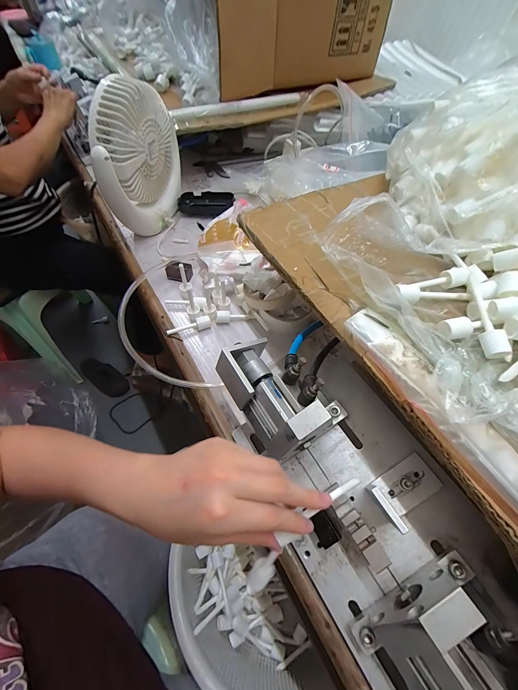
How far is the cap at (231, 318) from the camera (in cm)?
45.0
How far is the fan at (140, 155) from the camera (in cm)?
49.9
